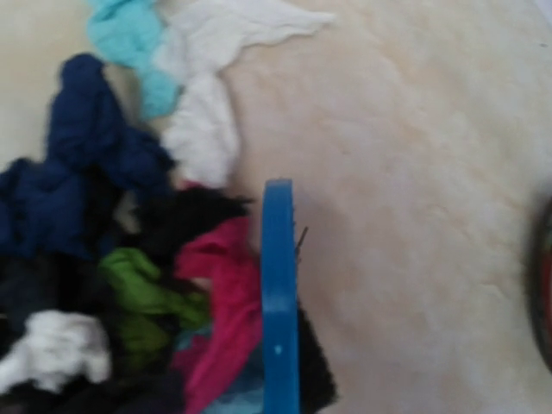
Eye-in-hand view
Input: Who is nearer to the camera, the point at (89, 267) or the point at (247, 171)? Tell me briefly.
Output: The point at (89, 267) sits closer.
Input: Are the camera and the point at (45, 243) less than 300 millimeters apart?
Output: Yes
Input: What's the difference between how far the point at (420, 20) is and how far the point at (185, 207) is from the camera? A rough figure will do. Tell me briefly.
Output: Around 108 millimeters deeper.
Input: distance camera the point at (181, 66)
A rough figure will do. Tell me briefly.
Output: Somewhere near 188 millimeters.
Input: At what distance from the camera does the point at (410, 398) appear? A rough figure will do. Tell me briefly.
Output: 203 millimeters or so.
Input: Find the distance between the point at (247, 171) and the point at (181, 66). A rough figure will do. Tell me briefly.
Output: My estimate is 55 millimeters.
